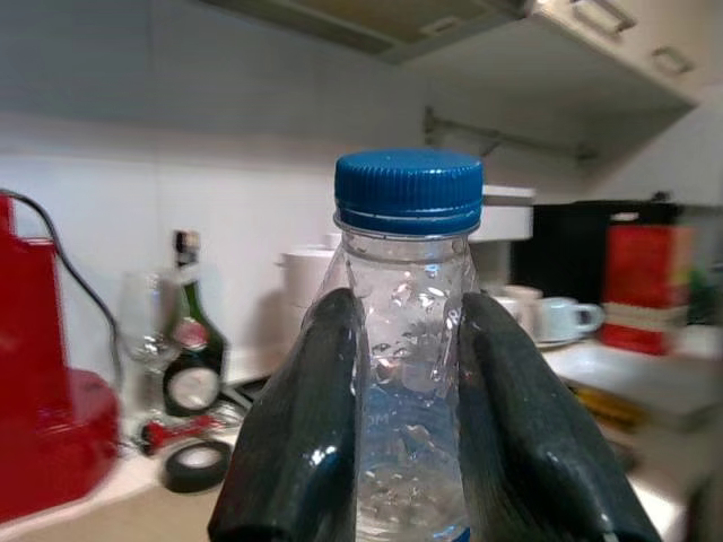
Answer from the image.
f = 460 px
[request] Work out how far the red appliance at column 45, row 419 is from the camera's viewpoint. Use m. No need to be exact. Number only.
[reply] 0.41
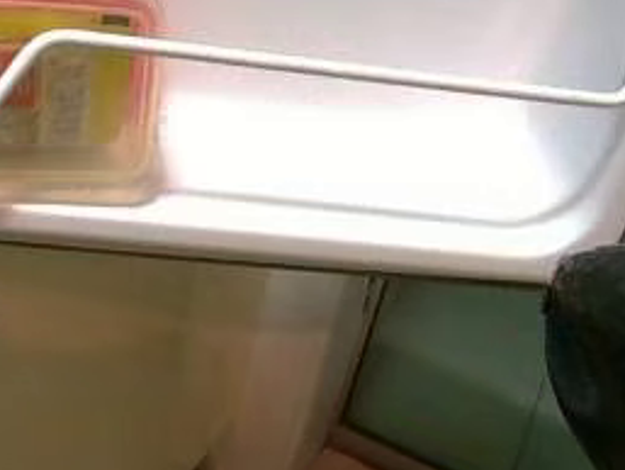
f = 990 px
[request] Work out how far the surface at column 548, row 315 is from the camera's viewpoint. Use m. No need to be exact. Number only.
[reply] 0.10
